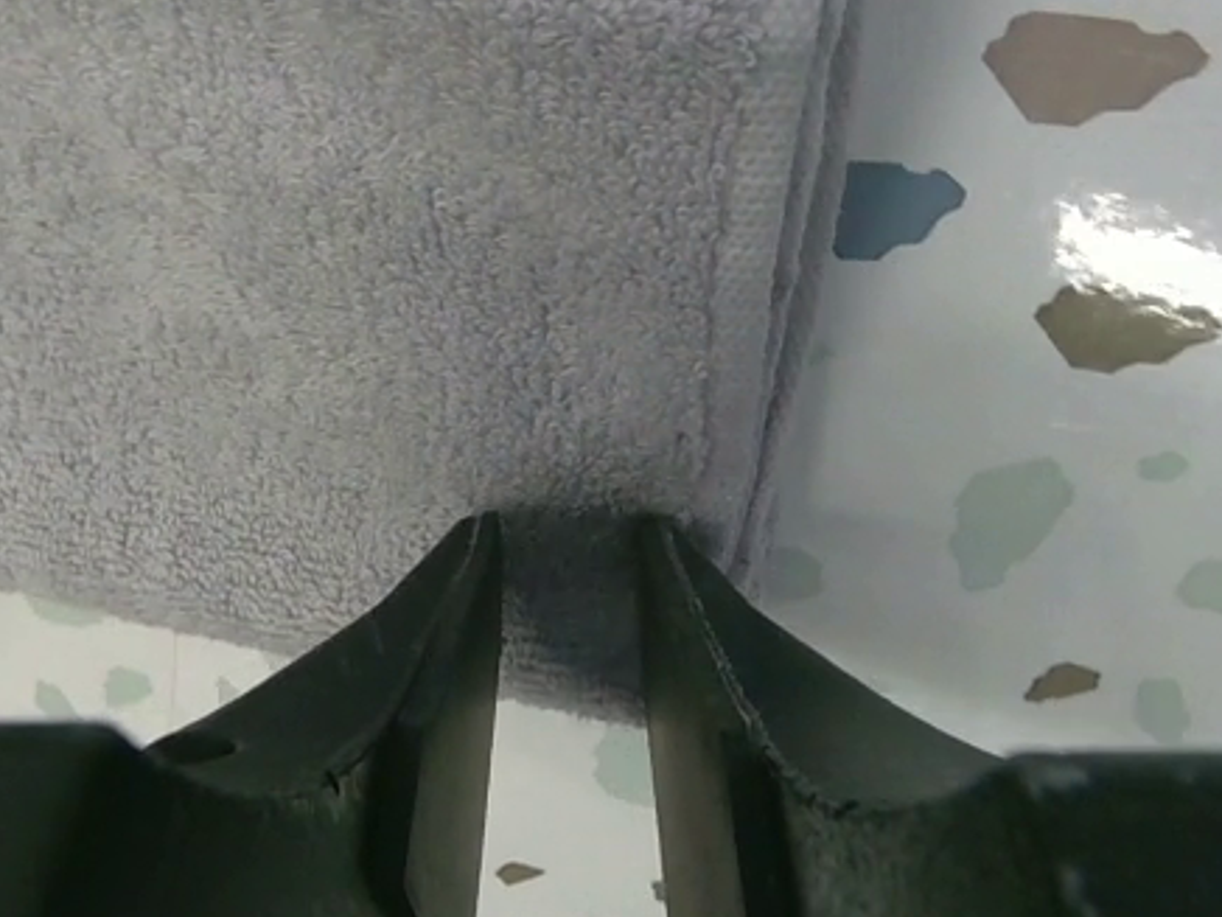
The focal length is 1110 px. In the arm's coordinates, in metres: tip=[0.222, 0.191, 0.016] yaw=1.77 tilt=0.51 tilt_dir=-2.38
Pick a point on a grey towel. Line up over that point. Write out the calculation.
Grey towel: pixel (248, 155)
Where the gripper would land: (570, 538)
Gap right in the picture: about -0.043 m
Gap up in the picture: about 0.050 m
Picture right, in the arm's axes = (cos(yaw), sin(yaw)) = (cos(1.77), sin(1.77)) = (-0.198, 0.980)
Picture up, in the arm's axes = (-sin(yaw), cos(yaw)) = (-0.980, -0.198)
Move = gap right * picture right + gap up * picture up = -0.043 * (-0.198, 0.980) + 0.050 * (-0.980, -0.198) = (-0.040, -0.052) m
Goal = tip + move = (0.222, 0.191) + (-0.040, -0.052) = (0.182, 0.139) m
Distance to move = sqrt((-0.040)^2 + (-0.052)^2) = 0.066 m
Already lined up (within 0.02 m)? 0.066 >= 0.02, so no
